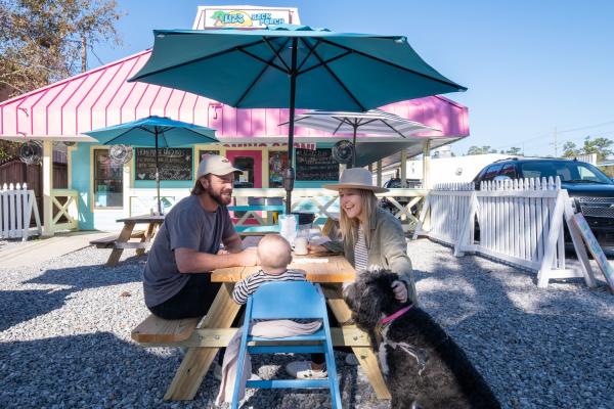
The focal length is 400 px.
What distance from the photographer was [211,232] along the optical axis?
2898mm

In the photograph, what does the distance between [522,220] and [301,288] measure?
5.43 metres

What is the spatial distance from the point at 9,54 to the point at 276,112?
1272 centimetres

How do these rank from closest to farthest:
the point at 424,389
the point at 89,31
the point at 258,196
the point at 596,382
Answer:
the point at 424,389, the point at 596,382, the point at 258,196, the point at 89,31

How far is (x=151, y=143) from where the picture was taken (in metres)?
8.34

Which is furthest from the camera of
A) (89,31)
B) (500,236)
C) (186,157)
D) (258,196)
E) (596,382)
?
(89,31)

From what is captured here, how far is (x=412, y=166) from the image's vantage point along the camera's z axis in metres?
40.6

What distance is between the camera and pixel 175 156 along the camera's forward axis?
12.8 meters

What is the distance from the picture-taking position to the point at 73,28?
58.0 feet

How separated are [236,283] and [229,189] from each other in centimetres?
70

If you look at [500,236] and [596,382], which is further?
[500,236]

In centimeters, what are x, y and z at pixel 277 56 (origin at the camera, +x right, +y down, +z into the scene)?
(-27, -138, 372)

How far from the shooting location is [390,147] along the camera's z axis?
44.4ft

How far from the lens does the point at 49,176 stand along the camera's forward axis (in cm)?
1113

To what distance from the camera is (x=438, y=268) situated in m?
6.97

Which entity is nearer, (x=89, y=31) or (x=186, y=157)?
(x=186, y=157)

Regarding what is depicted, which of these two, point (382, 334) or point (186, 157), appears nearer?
point (382, 334)

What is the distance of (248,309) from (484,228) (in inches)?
264

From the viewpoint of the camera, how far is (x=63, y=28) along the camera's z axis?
56.2 ft

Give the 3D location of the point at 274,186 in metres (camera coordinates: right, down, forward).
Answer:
(-1.06, -0.59, 13.09)

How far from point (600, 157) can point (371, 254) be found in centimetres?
6582

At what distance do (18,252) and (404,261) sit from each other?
9.18 meters

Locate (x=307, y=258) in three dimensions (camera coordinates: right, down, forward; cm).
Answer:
(0, 41, 303)
